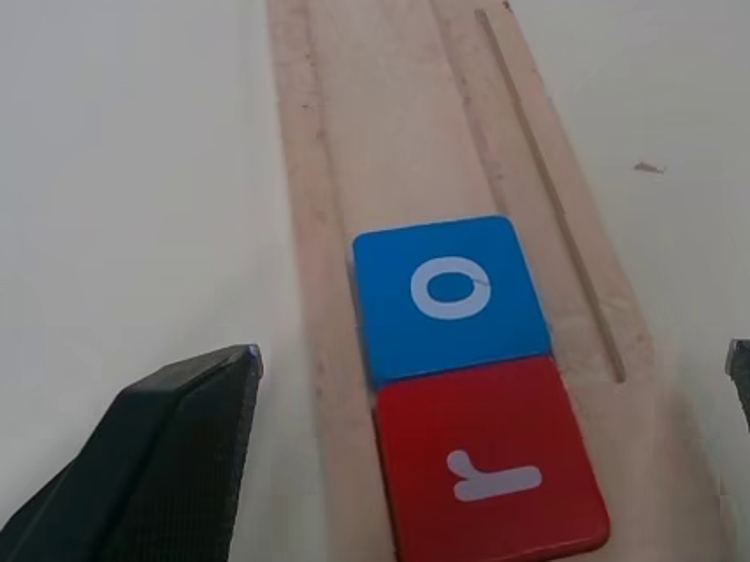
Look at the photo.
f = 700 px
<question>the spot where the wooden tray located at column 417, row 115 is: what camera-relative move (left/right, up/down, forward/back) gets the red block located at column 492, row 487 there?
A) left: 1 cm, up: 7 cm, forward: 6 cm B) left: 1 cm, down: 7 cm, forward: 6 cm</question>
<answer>A</answer>
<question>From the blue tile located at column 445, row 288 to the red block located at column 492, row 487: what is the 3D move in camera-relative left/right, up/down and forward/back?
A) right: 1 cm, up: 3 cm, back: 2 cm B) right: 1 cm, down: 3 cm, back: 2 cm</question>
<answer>B</answer>
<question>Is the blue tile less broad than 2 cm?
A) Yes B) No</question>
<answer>B</answer>
